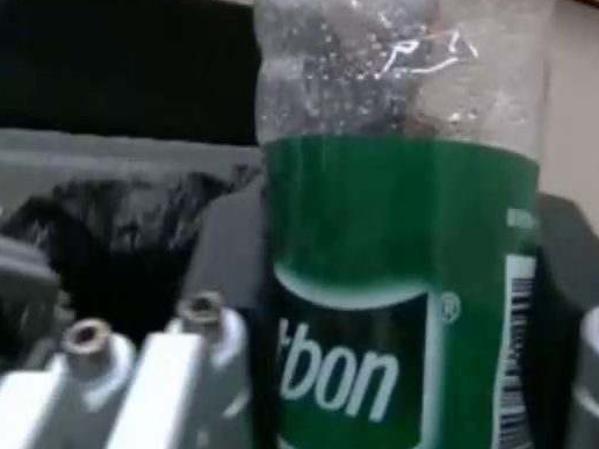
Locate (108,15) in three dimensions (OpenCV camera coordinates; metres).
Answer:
(-0.195, -0.161, 0.586)

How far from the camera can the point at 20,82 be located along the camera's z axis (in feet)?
1.89

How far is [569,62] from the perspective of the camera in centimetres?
52.2

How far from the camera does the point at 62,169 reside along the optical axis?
0.60m

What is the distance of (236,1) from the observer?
60.7cm

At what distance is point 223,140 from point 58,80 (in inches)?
7.64

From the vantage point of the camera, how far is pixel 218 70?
2.196ft

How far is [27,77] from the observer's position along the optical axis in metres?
0.58

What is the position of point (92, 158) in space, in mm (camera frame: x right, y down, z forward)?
(-218, -53, 610)

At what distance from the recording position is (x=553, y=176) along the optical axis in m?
0.54

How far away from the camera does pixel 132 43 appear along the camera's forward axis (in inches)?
23.98

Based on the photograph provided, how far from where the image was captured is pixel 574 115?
0.52 metres

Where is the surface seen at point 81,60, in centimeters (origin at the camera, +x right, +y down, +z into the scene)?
(-22.3, -12.7, 59.2)
